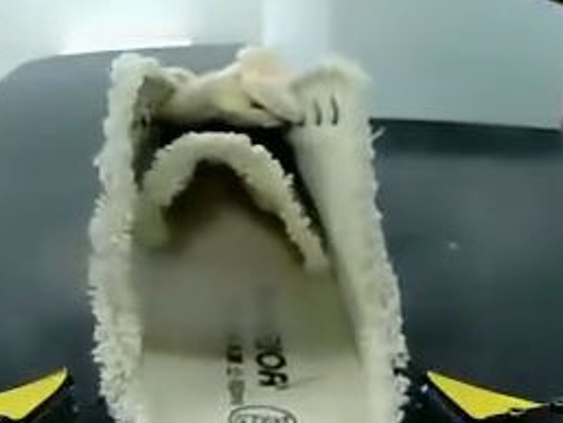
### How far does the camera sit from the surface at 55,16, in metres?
about 1.29 metres

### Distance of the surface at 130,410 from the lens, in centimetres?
about 9 centimetres

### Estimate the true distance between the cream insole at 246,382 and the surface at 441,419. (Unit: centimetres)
about 5 centimetres

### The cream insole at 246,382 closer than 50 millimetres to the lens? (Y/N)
N

